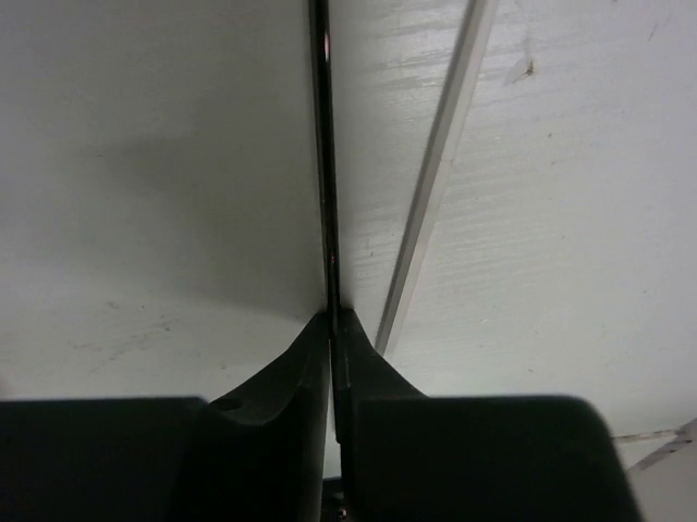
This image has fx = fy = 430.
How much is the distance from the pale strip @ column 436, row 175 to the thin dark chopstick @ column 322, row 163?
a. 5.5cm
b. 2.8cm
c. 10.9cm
b.
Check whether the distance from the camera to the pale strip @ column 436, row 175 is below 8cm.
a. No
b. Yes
a.
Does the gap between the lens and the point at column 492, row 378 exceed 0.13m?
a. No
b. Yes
b.
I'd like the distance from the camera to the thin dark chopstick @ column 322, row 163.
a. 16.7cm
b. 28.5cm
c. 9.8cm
c.
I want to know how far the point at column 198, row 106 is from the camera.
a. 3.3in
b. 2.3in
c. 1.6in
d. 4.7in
a.
